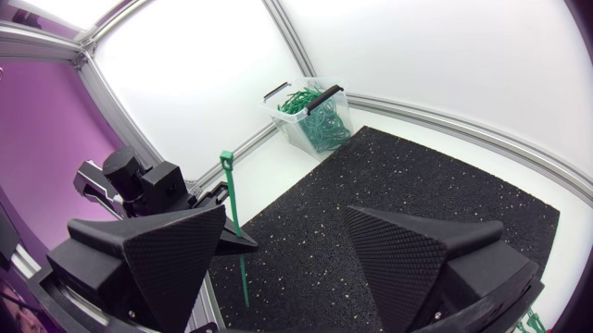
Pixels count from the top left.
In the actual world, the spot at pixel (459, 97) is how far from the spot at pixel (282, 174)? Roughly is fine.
about 545 millimetres
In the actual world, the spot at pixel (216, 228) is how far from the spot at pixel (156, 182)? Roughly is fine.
about 146 millimetres
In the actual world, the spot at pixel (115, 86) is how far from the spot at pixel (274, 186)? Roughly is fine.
about 698 millimetres
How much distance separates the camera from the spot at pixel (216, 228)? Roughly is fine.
about 92 millimetres
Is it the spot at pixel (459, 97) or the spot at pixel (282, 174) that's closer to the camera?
the spot at pixel (459, 97)
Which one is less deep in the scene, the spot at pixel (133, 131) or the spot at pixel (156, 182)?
the spot at pixel (156, 182)
